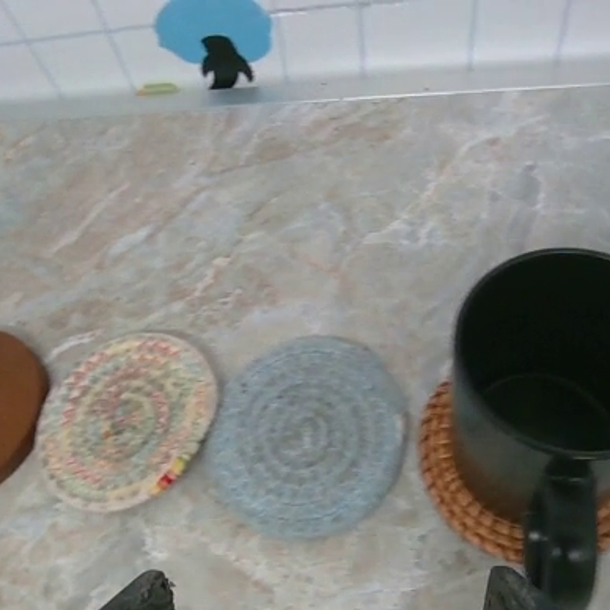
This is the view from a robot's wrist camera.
### If I poke the rattan coaster at column 488, row 530 on its right side, will it slide toward the centre of the photo?
[A] yes [B] no
[A]

### Should someone behind the camera, looking the same way, grab the rattan coaster at column 488, row 530 with their left or right hand if they want to reach across their body?
[A] right [B] left
[B]

### To move the black mug farther from the frame's centre, would a left or right pan of the camera help?
[A] left [B] right
[A]

